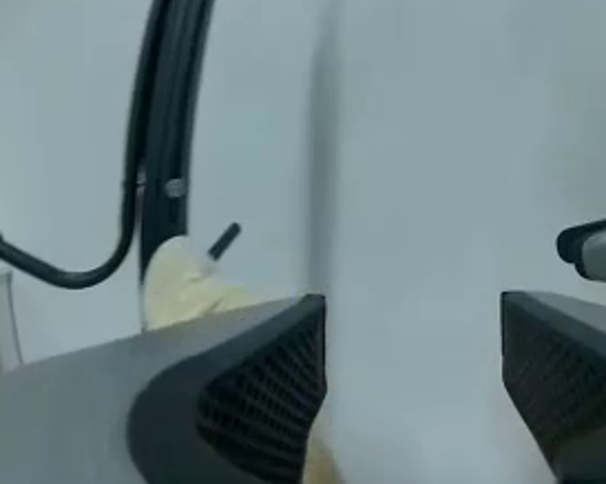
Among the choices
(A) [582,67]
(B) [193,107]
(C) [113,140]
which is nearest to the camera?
(B) [193,107]

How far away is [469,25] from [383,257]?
48.7 cm

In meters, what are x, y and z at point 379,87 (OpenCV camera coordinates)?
(0.134, -0.288, 0.569)

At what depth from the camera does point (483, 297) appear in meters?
0.58

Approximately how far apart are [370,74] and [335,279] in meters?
0.41

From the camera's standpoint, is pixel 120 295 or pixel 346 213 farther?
pixel 120 295

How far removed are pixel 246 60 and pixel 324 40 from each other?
17.6 cm

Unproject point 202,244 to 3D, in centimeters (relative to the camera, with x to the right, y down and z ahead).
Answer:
(-21.6, 0.9, 76.0)

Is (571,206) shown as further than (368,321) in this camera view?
No

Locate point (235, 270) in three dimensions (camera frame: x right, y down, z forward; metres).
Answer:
(-0.140, 0.061, 0.743)

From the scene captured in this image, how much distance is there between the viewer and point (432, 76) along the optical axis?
0.53 metres

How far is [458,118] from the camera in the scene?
52.9cm

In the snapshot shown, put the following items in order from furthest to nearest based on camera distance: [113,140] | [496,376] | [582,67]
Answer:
1. [113,140]
2. [496,376]
3. [582,67]

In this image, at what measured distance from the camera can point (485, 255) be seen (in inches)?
22.22

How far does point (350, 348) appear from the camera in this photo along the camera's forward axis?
2.264ft

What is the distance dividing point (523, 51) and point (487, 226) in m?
0.35

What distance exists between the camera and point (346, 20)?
56.5cm

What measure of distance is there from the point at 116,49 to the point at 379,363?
0.97 metres

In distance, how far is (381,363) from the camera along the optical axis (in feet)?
2.22

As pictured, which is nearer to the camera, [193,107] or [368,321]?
[193,107]

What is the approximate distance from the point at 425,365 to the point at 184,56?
0.65m

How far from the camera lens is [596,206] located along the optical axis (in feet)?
1.55

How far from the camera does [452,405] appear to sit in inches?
25.49
